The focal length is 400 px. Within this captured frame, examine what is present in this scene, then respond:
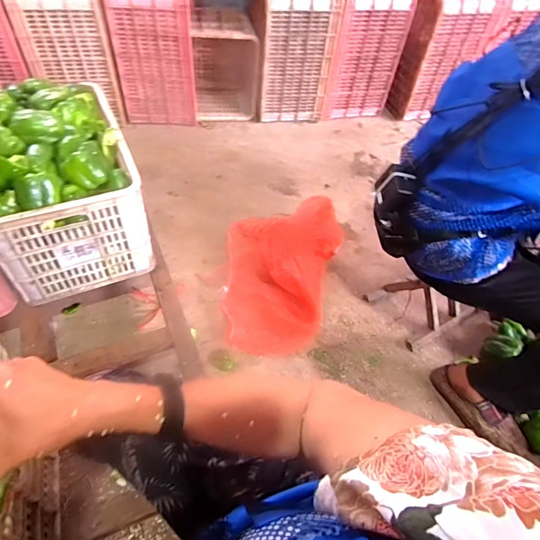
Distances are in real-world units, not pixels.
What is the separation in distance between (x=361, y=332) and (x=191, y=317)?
0.475m

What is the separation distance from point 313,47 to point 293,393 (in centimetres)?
135.0

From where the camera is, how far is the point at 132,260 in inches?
39.94

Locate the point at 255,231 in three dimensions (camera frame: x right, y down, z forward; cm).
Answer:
(-4.7, -12.3, 128.5)

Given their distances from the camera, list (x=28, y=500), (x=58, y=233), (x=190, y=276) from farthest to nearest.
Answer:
(x=190, y=276)
(x=58, y=233)
(x=28, y=500)

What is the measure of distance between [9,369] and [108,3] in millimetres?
1404

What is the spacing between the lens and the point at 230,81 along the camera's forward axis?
5.865 feet

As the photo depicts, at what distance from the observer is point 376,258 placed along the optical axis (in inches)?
50.14

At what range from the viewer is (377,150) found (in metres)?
1.560

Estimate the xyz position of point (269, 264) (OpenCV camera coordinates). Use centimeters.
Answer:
(-0.1, -1.4, 113.5)

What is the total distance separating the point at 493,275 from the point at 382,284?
0.431 m

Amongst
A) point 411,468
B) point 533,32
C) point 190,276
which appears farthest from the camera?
point 190,276

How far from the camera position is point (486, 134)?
2.226ft

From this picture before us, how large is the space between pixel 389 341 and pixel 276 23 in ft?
3.614

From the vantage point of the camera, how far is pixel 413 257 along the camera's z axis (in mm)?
860

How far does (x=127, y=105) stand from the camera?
61.93 inches

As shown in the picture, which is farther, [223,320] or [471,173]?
[223,320]

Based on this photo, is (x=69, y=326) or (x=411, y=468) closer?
(x=411, y=468)

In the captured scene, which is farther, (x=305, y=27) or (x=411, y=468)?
(x=305, y=27)

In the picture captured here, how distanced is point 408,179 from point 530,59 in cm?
26.2

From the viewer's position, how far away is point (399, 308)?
1.142 metres

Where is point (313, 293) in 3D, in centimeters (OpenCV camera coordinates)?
(11.5, 6.4, 108.5)

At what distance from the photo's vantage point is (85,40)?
137.7 centimetres
